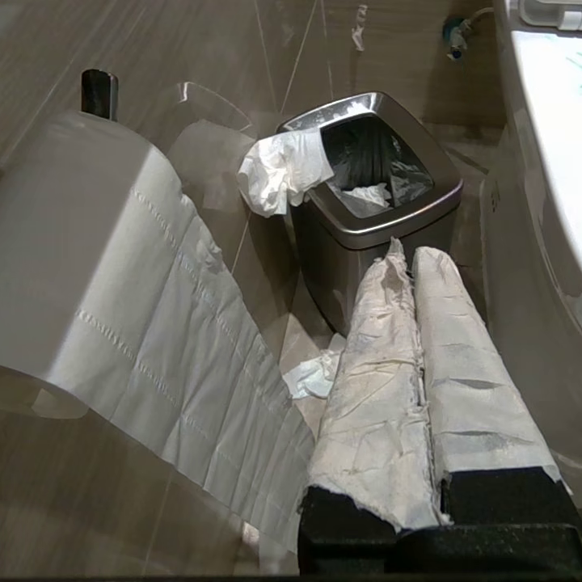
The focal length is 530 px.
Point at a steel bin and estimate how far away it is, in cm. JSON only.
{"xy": [375, 234], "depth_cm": 60.3}
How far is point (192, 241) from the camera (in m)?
0.25
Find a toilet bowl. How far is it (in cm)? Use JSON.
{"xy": [568, 201], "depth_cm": 45.0}
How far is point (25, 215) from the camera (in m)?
0.18
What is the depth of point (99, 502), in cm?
35.9
